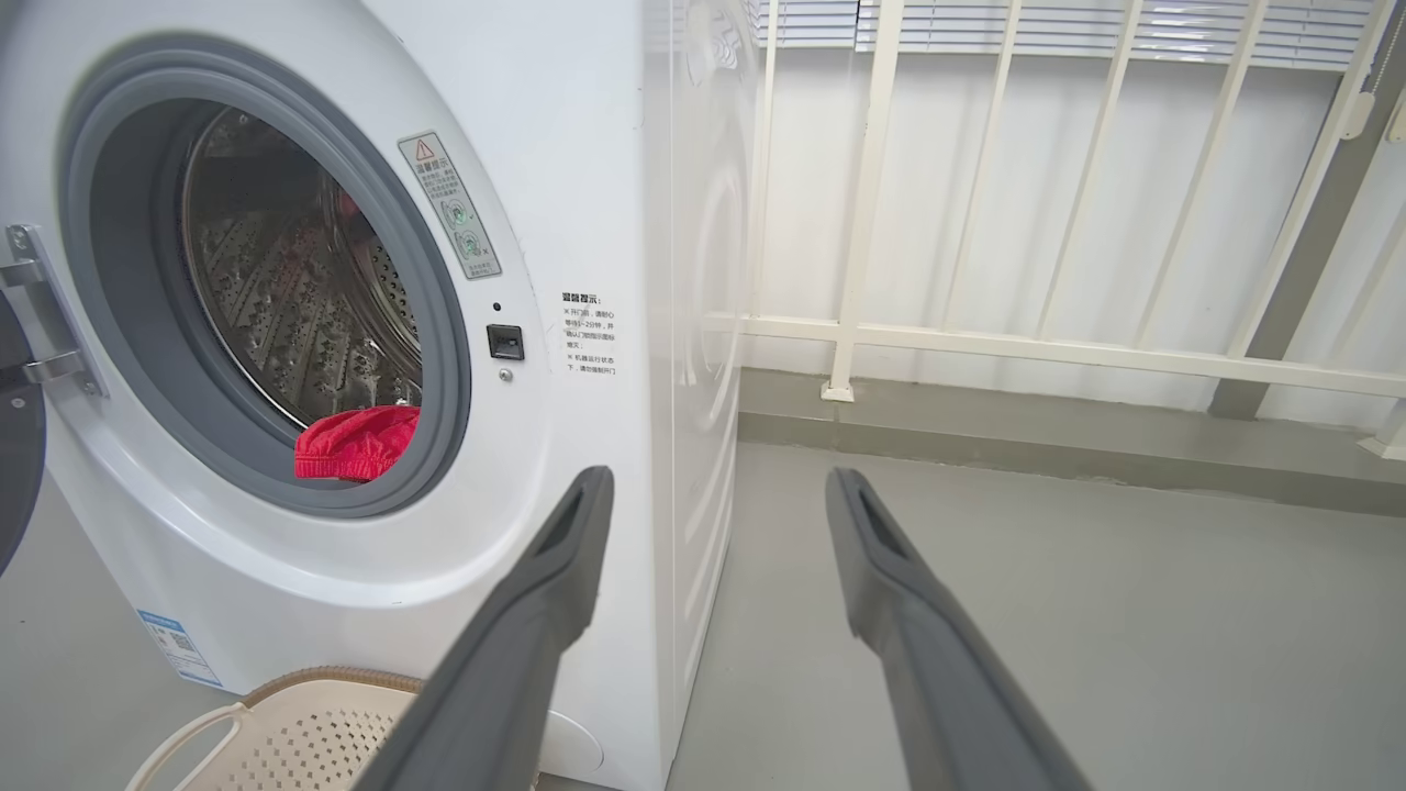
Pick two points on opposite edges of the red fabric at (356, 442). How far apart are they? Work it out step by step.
Actual span: about 5.8 cm
Edge pixels: (356, 410), (356, 479)
Apparent span = 479 - 410 = 69 px
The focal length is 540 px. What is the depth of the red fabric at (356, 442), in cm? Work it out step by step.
Depth = focal length * actual span / apparent span = 540 * 5.8 / 69 = 45.4 cm
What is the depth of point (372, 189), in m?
0.317
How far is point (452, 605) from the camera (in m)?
0.447
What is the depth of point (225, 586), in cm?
50.7
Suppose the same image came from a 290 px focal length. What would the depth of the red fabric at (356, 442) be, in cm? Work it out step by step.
Depth = focal length * actual span / apparent span = 290 * 5.8 / 69 = 24.4 cm
